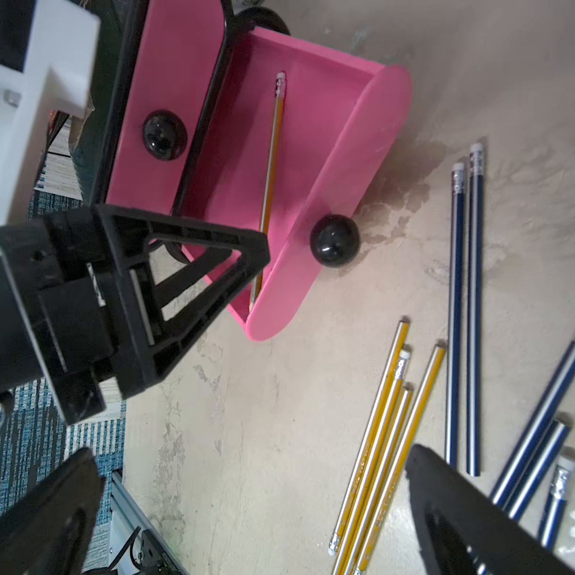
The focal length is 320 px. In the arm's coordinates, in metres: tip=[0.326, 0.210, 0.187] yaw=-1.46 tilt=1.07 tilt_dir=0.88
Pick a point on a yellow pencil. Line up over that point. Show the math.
Yellow pencil: at (389, 482)
Where the gripper would land: (474, 415)
Gap right in the image ≈ -0.062 m
Gap up in the image ≈ -0.050 m
Image right, in the arm's axes = (cos(yaw), sin(yaw)) = (cos(-1.46), sin(-1.46)) = (0.111, -0.994)
Image up, in the arm's axes = (-sin(yaw), cos(yaw)) = (0.994, 0.111)
Move = gap right × image right + gap up × image up = -0.062 × (0.111, -0.994) + (-0.050) × (0.994, 0.111) = (-0.057, 0.056) m
New position = tip + move = (0.326, 0.210) + (-0.057, 0.056) = (0.269, 0.266) m
Length of the move = √((-0.057)² + 0.056²) = 0.080 m
Lined up before the move (within 0.02 m)? 0.080 ≥ 0.02, so no
